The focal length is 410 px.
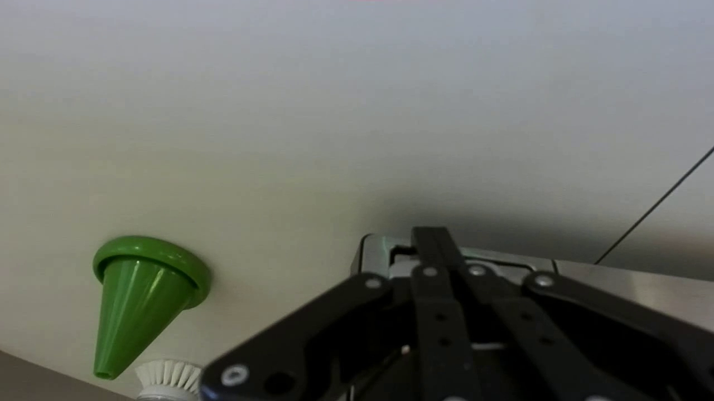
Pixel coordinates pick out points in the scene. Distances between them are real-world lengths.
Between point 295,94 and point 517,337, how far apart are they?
12.1 cm

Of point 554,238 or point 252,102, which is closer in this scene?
point 252,102

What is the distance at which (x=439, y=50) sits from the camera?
146mm

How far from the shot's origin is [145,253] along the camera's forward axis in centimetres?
24.3

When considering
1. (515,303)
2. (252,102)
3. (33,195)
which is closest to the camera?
(515,303)

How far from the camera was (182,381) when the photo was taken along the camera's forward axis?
0.398m

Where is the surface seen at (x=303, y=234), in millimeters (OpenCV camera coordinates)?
(-31, 18, 231)

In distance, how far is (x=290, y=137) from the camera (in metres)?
0.181

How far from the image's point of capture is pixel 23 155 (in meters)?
0.205

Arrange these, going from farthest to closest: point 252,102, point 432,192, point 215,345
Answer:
point 215,345
point 432,192
point 252,102

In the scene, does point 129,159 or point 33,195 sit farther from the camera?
point 33,195

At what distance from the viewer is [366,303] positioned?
11.1 centimetres

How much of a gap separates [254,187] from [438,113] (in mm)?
99

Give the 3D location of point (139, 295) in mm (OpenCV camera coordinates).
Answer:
(-129, 55, 241)

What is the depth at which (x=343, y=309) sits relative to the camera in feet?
0.353

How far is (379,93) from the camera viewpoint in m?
0.161

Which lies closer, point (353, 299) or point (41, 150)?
point (353, 299)

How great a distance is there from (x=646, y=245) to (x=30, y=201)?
0.335 metres

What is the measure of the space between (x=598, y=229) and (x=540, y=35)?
11.2cm

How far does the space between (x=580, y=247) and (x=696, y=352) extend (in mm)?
132

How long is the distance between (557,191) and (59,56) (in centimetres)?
21.8

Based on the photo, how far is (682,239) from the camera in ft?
0.674

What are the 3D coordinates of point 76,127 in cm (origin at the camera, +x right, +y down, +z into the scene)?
(-12.9, -3.5, 18.8)
